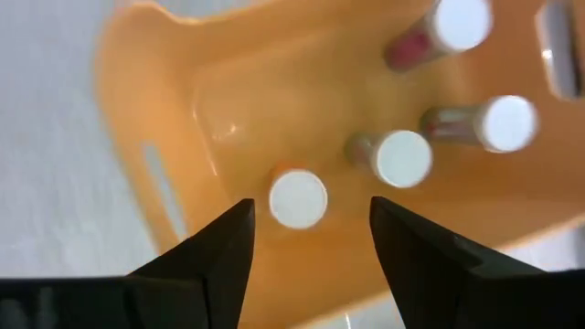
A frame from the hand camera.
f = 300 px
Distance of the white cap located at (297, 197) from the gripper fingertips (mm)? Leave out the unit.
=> 21
